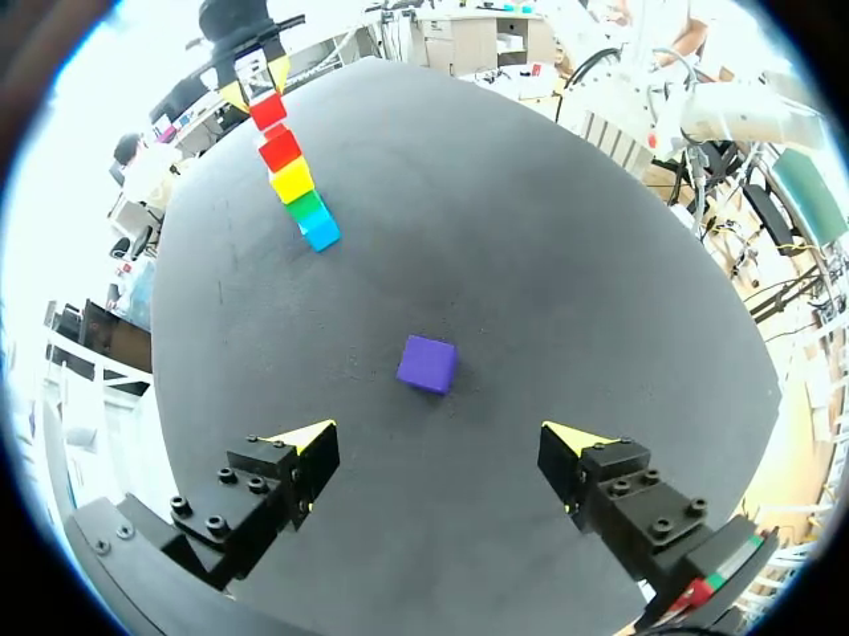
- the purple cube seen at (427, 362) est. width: 0.034 metres.
